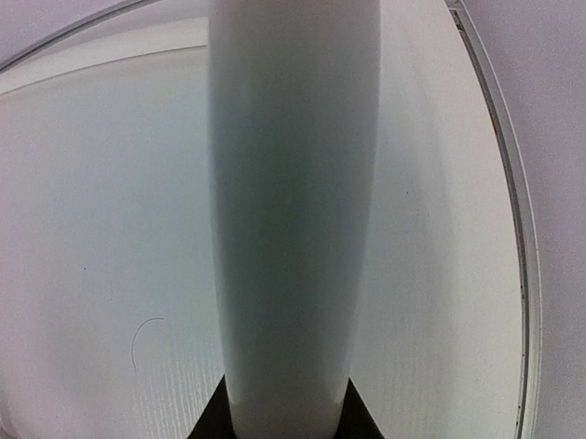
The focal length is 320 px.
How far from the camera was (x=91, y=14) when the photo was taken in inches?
10.43

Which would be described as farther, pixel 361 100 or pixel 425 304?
pixel 361 100

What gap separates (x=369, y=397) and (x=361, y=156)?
0.490 feet

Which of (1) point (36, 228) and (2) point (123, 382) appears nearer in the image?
(2) point (123, 382)

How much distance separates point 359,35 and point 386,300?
0.187 meters

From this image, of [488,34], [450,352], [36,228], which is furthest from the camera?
[36,228]

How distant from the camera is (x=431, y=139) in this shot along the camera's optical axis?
7.69 inches

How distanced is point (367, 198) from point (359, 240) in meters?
0.026

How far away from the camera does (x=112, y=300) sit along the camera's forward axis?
0.201 meters

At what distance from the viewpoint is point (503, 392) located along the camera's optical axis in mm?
161

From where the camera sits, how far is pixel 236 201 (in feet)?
0.651

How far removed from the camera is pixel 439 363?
171 mm

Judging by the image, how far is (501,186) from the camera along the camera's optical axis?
18.4cm

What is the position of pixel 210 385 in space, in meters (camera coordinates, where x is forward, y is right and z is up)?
(0.184, -0.053, -0.108)

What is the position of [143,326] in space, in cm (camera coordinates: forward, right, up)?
(19.6, -10.3, -7.4)

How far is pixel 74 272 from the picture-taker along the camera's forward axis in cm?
20.9

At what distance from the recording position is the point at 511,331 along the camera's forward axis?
16.8cm

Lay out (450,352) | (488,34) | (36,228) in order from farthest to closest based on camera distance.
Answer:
(36,228), (488,34), (450,352)

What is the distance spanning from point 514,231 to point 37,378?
0.397 m

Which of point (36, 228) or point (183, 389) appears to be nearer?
point (183, 389)

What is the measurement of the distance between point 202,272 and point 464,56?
0.820 ft

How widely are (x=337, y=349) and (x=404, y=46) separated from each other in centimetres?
21.7

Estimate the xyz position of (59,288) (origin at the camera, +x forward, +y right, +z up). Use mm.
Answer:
(208, -189, -57)
